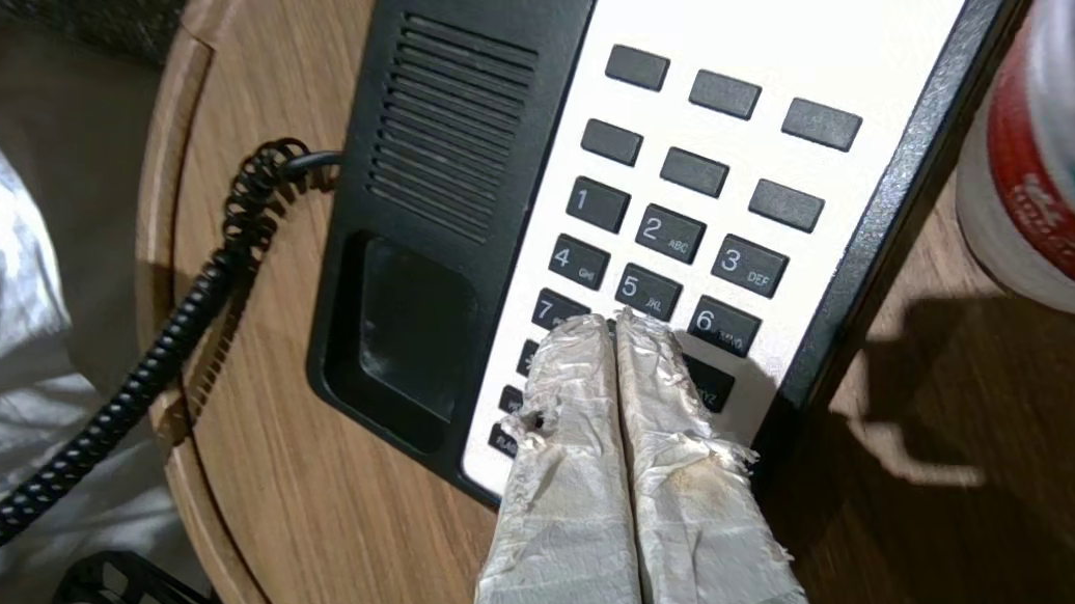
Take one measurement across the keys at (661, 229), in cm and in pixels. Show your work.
True span: about 1.4 cm
Endpoints: (642, 222), (697, 244)
Apparent span = sqrt((697 - 642)^2 + (244 - 222)^2) = 59 px
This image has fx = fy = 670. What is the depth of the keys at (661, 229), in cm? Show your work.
Distance from the camera = focal length * true span / apparent span = 670 * 1.4 / 59 = 15.9 cm
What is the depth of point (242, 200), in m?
0.250
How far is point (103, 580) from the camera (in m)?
0.515
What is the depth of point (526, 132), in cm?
16.4
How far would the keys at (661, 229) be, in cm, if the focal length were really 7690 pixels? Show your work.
Distance from the camera = focal length * true span / apparent span = 7690 * 1.4 / 59 = 182.5 cm
